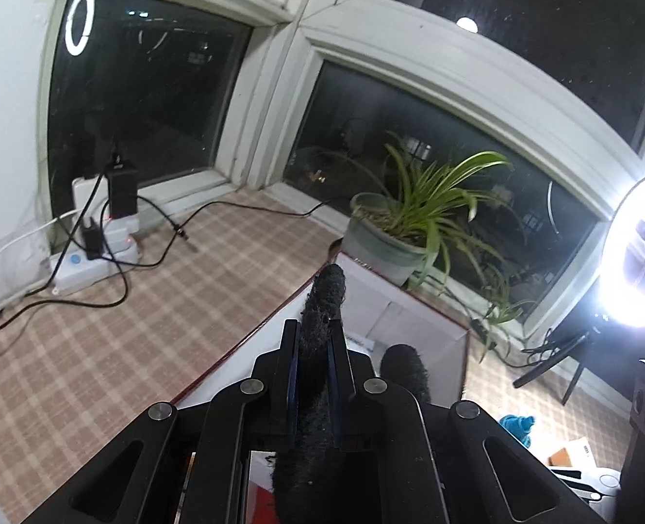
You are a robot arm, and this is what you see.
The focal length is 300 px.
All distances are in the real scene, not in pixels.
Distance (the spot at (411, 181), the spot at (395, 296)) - 0.179 m
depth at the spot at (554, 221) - 0.421 m
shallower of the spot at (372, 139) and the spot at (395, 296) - The spot at (395, 296)
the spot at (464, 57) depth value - 0.335 m
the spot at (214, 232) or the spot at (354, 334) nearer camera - The spot at (354, 334)
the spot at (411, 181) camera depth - 0.407 m
